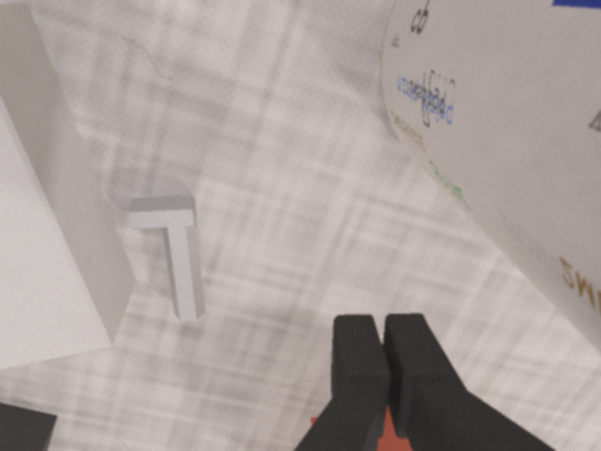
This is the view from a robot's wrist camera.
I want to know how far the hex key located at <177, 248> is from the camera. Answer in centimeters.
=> 12.3
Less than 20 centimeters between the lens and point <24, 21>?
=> yes
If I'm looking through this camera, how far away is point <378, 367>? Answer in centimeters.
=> 9.2
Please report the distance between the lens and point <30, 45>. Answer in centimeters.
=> 10.0
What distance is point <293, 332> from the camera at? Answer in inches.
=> 5.8
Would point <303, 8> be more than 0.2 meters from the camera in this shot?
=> no
